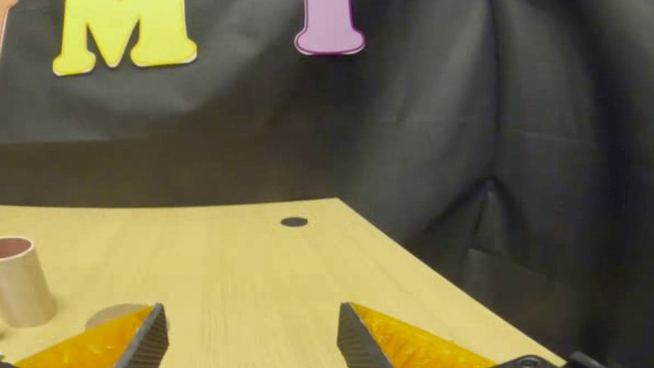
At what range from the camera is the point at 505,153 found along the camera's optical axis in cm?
76.4

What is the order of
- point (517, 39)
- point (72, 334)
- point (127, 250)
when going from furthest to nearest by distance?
point (517, 39)
point (127, 250)
point (72, 334)

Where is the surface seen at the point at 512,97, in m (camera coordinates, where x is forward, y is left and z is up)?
(0.723, -0.444, 0.210)

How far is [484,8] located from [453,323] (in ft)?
2.563

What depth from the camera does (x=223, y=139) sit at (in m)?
0.707

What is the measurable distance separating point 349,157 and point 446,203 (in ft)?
0.881

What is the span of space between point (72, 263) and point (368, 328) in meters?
0.490

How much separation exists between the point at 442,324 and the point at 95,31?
35.01 inches

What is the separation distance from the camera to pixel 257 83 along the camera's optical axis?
683 millimetres

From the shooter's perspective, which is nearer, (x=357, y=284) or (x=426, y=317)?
(x=426, y=317)

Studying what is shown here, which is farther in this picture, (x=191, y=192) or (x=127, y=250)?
(x=191, y=192)

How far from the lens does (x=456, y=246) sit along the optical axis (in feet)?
2.787

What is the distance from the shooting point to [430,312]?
365 mm

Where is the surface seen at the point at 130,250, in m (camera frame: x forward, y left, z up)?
(0.489, 0.303, -0.128)

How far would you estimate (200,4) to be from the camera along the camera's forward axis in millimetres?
634

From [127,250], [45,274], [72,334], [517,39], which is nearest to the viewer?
[72,334]

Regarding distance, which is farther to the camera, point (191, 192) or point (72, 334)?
point (191, 192)

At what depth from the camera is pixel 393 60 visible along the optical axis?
2.362 feet

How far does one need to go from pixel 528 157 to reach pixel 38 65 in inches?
45.91

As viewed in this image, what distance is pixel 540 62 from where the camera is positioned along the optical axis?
2.069ft

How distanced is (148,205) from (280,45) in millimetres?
489

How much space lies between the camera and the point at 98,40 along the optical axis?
60.4 cm

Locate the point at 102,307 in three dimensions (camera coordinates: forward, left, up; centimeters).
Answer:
(32.5, 24.8, -17.3)
